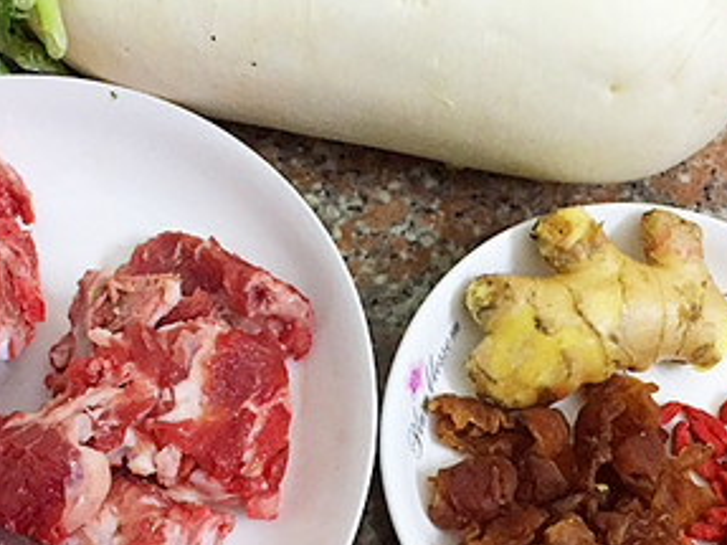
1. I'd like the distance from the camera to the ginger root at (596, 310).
49.8 centimeters
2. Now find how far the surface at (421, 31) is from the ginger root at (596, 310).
9.7 centimeters
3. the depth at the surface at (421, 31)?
50.2 centimeters
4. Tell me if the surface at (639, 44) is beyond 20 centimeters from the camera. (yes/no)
yes
